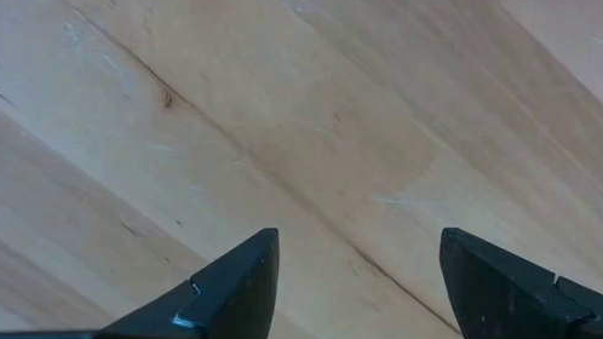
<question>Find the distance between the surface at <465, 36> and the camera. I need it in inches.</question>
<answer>5.0 in</answer>
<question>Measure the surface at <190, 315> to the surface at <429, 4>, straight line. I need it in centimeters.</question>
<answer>11.4 cm</answer>
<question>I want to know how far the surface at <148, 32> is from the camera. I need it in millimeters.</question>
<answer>135 mm</answer>
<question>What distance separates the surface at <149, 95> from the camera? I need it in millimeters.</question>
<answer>140 mm</answer>
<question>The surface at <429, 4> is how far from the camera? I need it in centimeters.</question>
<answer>12.5 cm</answer>
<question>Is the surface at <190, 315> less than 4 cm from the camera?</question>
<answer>No</answer>
